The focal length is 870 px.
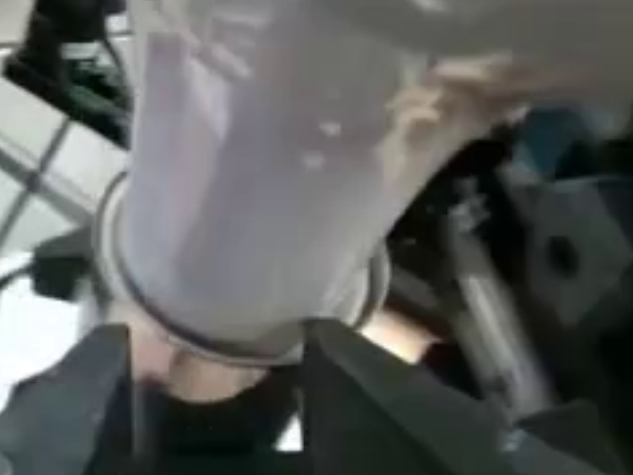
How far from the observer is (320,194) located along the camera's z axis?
10.3 centimetres

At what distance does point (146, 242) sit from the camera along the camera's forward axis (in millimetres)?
113

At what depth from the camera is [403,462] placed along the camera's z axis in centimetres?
7.7

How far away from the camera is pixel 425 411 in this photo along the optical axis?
0.08 metres

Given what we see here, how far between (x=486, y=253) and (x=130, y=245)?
75 millimetres

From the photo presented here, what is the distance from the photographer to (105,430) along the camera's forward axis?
0.08m

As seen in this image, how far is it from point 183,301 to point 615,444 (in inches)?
2.68

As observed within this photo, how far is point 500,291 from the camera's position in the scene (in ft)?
0.53

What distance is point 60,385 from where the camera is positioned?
0.08m

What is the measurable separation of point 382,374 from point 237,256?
0.03m

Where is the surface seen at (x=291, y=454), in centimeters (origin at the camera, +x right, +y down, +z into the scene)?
(-0.4, 3.1, 12.8)

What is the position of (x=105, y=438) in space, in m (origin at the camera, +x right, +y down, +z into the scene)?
(-0.019, 0.019, 0.078)

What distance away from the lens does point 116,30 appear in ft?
2.53

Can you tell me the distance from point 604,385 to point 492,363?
0.058 ft

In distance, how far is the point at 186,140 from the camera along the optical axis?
0.324ft

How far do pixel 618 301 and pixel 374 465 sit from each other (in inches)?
2.83

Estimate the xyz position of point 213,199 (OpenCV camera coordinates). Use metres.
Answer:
(-0.013, -0.004, 0.104)
